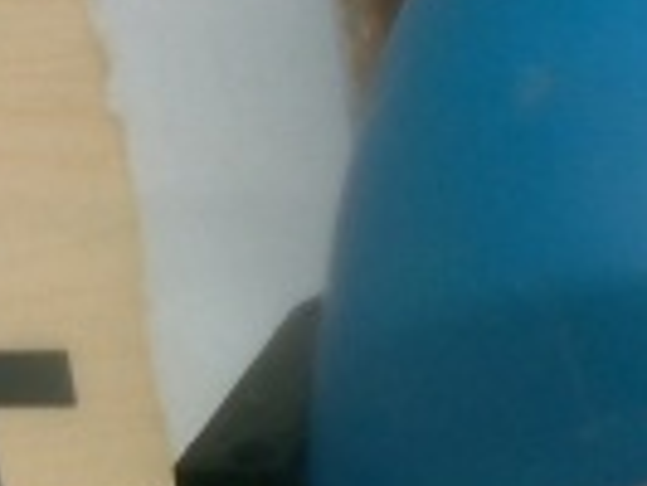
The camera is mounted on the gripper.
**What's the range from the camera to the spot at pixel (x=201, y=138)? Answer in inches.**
It's 14 inches away.

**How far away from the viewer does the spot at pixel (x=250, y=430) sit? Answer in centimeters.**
Somewhere near 8 centimeters.

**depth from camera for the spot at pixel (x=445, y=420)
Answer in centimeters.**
It's 7 centimeters away.

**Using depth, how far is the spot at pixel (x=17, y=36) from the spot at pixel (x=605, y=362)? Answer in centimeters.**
It's about 35 centimeters.

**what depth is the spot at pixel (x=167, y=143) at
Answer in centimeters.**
Approximately 37 centimeters.

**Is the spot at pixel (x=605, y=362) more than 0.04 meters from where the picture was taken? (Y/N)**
Y

